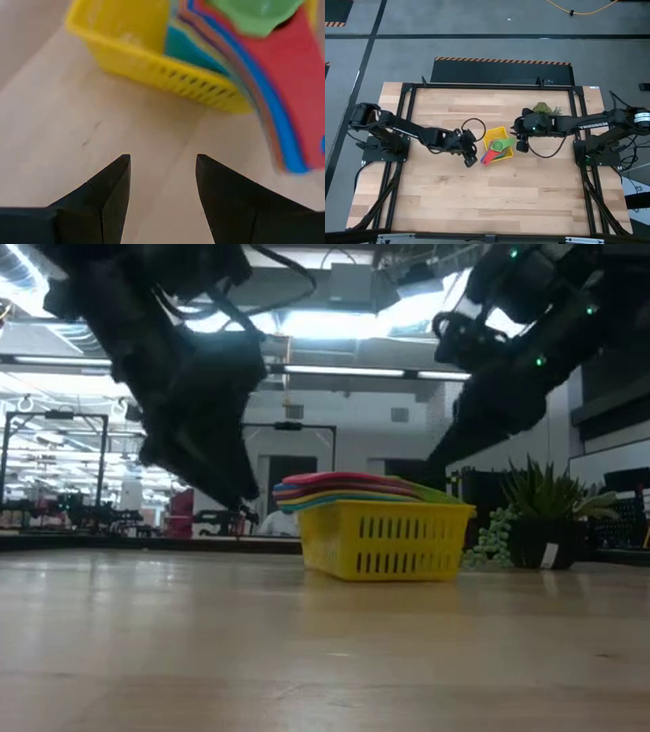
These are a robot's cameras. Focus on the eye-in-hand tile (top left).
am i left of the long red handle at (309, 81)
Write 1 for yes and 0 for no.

1

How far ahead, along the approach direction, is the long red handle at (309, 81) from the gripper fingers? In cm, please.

That'd be 3.0 cm.

